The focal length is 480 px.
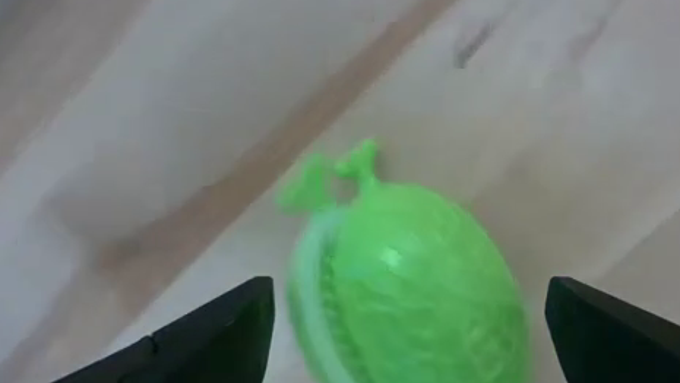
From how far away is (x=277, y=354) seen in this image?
0.152 m

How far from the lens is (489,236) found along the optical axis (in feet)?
0.459

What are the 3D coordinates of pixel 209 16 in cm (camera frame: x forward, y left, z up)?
(13.8, 3.6, 4.9)

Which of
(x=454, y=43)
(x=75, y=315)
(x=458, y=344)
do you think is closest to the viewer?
(x=458, y=344)

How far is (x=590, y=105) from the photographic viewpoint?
13.3cm

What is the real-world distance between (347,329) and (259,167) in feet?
0.178

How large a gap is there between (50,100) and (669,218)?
18.7 centimetres

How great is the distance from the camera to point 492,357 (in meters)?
0.114

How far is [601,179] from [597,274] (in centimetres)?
3.0

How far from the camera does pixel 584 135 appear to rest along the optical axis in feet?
0.439

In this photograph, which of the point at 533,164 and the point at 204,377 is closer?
the point at 204,377

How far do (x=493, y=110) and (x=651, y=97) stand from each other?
0.150 feet

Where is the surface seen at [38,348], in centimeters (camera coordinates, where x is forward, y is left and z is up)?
(15.8, 9.7, -5.1)

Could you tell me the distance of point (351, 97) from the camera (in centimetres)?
13.8

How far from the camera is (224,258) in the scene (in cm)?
14.8

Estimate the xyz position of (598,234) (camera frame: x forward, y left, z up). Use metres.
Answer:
(0.137, -0.079, -0.013)

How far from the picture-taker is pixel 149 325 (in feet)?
0.504

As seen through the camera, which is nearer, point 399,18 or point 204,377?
point 204,377

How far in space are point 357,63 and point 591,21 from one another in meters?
0.067

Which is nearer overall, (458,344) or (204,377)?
(204,377)

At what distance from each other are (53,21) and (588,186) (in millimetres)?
161

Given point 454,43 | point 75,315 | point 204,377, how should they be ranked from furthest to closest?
point 75,315 → point 454,43 → point 204,377

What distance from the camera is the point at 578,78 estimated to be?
0.433 ft
